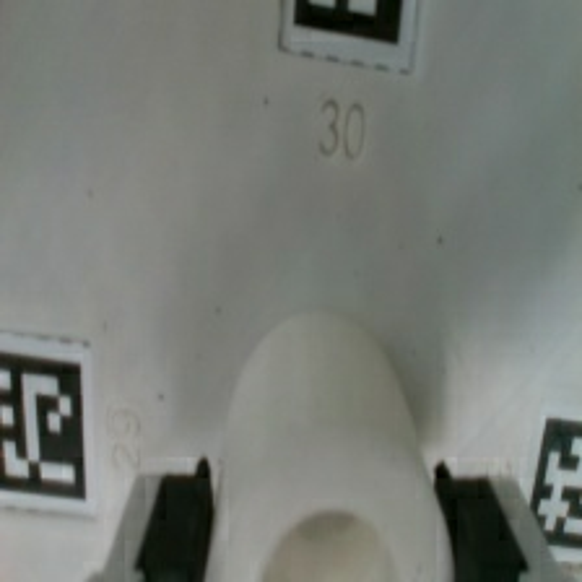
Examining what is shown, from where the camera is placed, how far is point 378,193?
3.38 inches

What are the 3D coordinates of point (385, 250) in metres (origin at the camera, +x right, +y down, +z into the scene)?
(0.019, -0.004, 0.088)

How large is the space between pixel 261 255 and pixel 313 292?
0.012m

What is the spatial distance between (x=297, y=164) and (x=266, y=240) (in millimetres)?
11

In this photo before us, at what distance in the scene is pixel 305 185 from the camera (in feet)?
0.280

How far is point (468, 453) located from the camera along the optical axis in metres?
0.099

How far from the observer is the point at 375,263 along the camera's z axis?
8.9cm

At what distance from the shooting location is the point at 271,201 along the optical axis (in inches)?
3.38

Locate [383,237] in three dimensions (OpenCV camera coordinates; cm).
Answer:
(1.9, -0.6, 8.8)

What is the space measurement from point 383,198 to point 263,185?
0.025 m

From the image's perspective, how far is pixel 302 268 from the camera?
0.089m

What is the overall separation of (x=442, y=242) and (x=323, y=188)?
2.7 centimetres

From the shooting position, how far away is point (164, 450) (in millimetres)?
98

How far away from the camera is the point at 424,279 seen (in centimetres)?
9.0
